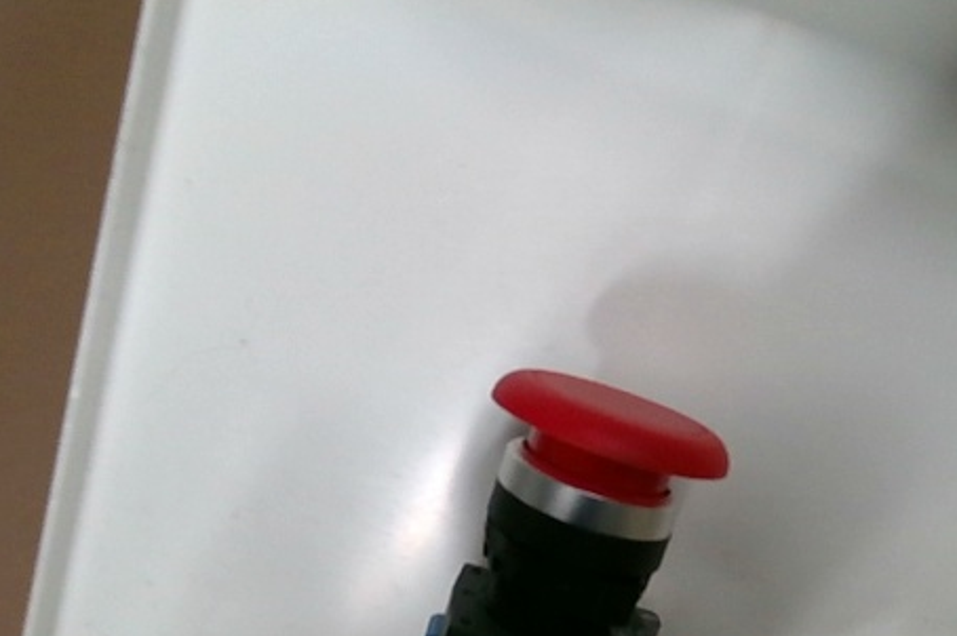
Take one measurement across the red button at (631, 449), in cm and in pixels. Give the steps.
Actual span: about 3.5 cm
Opposite edges: (501, 406), (717, 478)
Apparent span = sqrt((717 - 501)^2 + (478 - 406)^2) = 228 px
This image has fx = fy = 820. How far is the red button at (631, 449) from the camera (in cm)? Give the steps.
Distance from the camera = focal length * actual span / apparent span = 820 * 3.5 / 228 = 12.6 cm
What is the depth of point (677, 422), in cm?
13.2
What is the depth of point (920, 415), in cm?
15.6
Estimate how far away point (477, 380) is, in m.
0.169
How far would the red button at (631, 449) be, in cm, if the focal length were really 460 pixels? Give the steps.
Distance from the camera = focal length * actual span / apparent span = 460 * 3.5 / 228 = 7.1 cm
